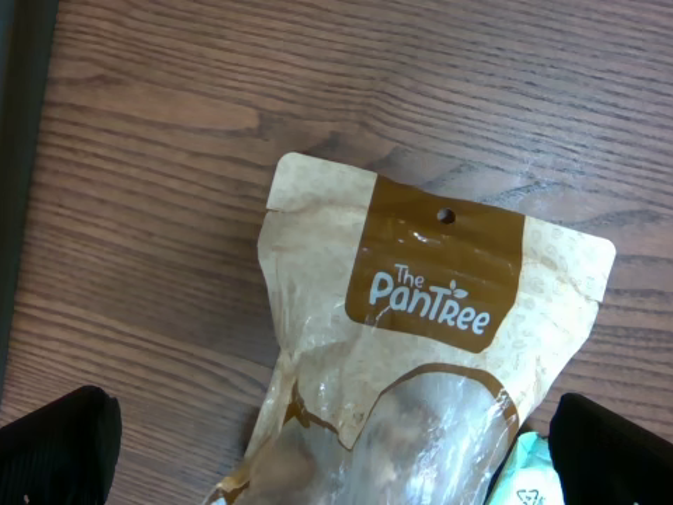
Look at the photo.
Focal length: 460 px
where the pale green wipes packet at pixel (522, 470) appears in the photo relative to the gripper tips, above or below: below
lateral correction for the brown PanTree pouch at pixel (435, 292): right
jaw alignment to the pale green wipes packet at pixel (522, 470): right: 8.7 cm / down: 10.5 cm
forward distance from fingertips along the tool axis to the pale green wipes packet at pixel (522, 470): 6.9 cm
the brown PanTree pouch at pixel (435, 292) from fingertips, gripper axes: right: 4.3 cm / down: 2.2 cm / forward: 8.6 cm
